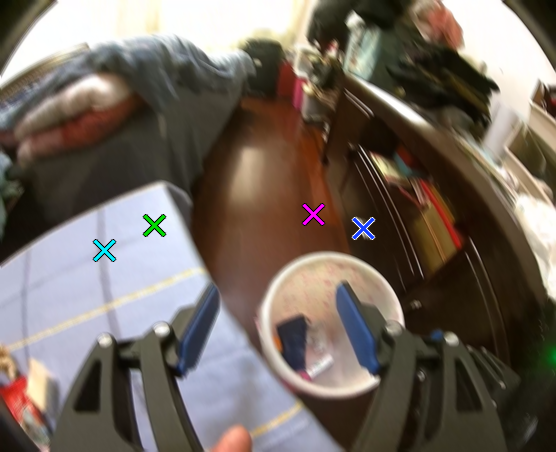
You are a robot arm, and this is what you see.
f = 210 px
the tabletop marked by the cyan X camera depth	7.4 inches
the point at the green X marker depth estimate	8.8 inches
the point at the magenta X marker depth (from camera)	40.9 inches
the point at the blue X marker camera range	28.9 inches
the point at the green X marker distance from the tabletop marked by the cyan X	2.9 inches
